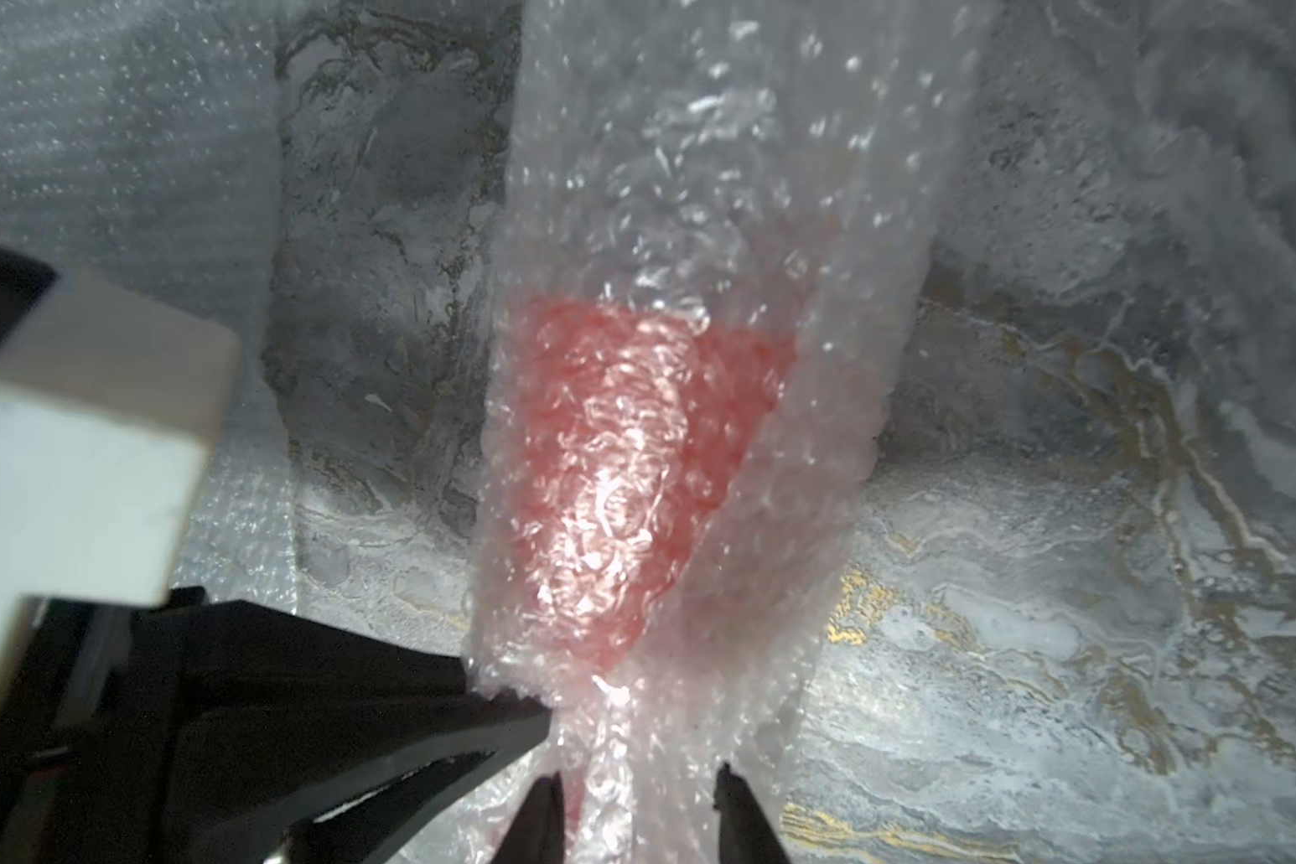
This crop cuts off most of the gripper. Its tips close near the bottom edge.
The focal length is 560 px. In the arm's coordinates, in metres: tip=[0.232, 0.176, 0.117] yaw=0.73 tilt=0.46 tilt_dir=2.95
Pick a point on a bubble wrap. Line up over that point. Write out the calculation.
Bubble wrap: at (70, 127)
Going straight down, the gripper lands at: (746, 618)
Offset right in the image: about -0.326 m
Offset up in the image: about 0.194 m
Image right, in the arm's axes = (cos(yaw), sin(yaw)) = (cos(0.73), sin(0.73)) = (0.745, 0.667)
Image up, in the arm's axes = (-sin(yaw), cos(yaw)) = (-0.667, 0.745)
Move = offset right * image right + offset up * image up = -0.326 * (0.745, 0.667) + 0.194 * (-0.667, 0.745) = (-0.372, -0.073) m
Goal = tip + move = (0.232, 0.176) + (-0.372, -0.073) = (-0.140, 0.103) m
Distance to move = sqrt((-0.372)^2 + (-0.073)^2) = 0.379 m
Lined up to begin with (within 0.02 m)? 0.379 >= 0.02, so no
